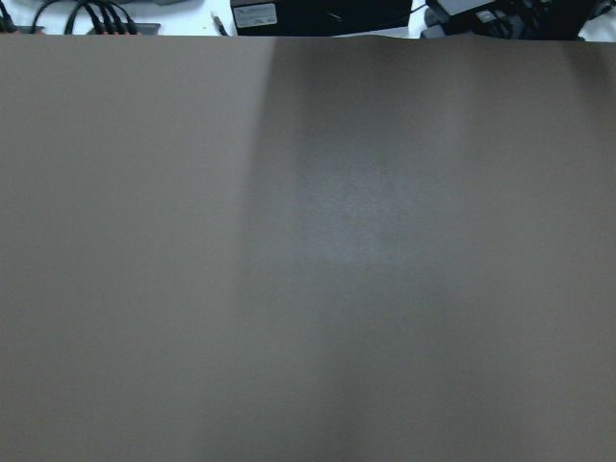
* **point (x=317, y=400) observed depth:** 32.6 cm
* **point (x=600, y=320) z distance from camera:** 33.8 cm
* **depth to point (x=233, y=249):** 37.3 cm
* **closer to viewer point (x=278, y=363) vs point (x=560, y=110):** point (x=278, y=363)
* **estimated depth of point (x=136, y=89):** 44.1 cm
